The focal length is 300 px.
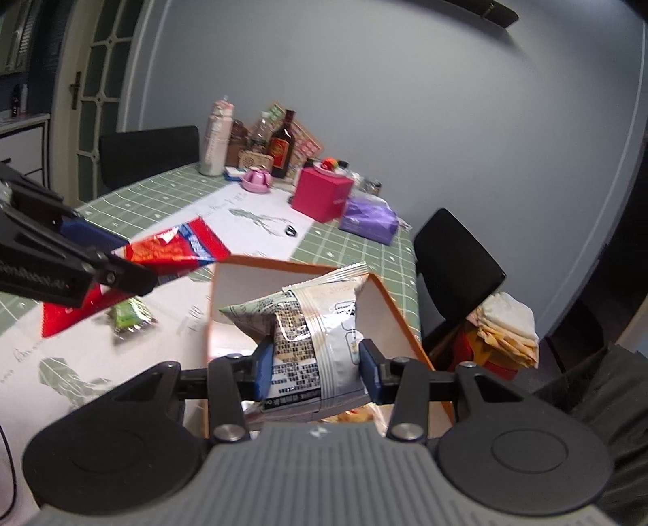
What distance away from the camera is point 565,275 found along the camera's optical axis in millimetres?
1014

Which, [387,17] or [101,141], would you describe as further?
[387,17]

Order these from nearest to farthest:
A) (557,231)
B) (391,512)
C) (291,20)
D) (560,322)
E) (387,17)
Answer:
(391,512)
(387,17)
(291,20)
(557,231)
(560,322)

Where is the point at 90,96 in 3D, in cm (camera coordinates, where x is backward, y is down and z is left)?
(-117.0, -104.4, 135.6)

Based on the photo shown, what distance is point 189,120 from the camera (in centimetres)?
106.6

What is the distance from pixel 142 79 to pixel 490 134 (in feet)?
4.784

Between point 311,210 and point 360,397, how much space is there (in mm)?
719

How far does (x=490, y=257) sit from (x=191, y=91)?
4.020 ft

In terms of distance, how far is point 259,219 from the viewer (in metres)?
0.726

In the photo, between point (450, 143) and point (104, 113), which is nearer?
point (450, 143)

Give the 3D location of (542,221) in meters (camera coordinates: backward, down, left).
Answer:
(-0.948, -0.202, -0.874)

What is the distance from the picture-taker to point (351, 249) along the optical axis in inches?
28.72

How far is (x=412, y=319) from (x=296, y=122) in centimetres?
81.6

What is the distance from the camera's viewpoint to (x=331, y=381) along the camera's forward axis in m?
0.128

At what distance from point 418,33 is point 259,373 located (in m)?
1.131

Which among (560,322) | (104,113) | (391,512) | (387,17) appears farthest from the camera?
(560,322)

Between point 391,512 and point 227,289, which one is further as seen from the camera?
point 227,289

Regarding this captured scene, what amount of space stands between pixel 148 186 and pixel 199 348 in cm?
58.8

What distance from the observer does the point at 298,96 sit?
955 millimetres

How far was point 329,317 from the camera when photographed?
0.464 ft

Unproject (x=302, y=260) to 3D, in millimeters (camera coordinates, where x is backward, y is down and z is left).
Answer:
(-618, -25, 36)

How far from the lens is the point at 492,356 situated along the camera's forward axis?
85.2 cm

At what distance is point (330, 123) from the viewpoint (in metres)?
0.979
